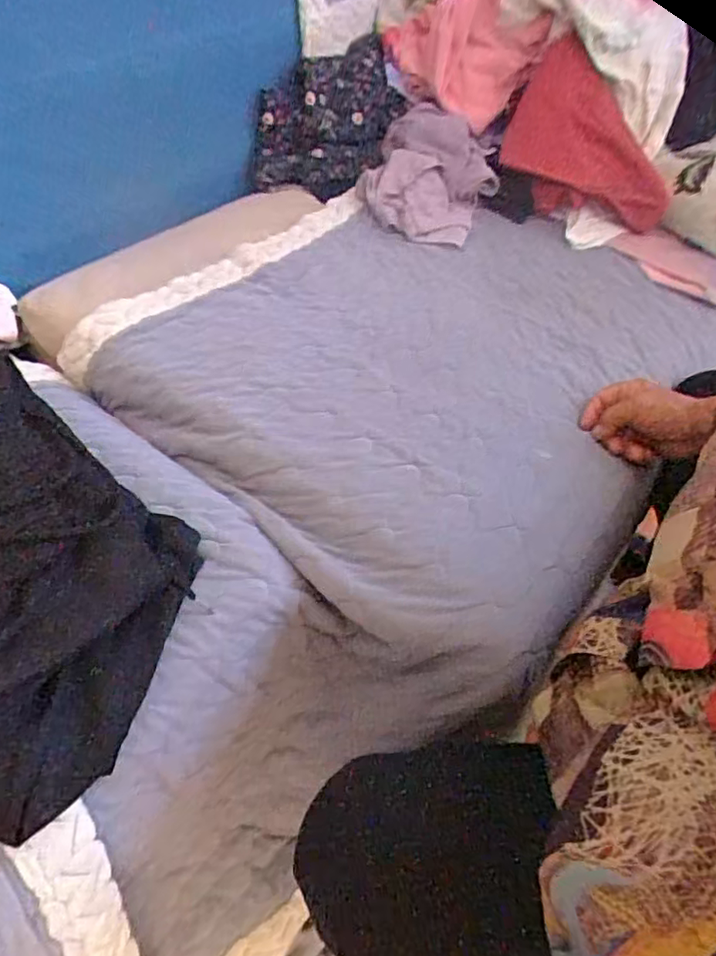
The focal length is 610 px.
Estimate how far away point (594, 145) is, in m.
0.806
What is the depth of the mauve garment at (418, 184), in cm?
87.3
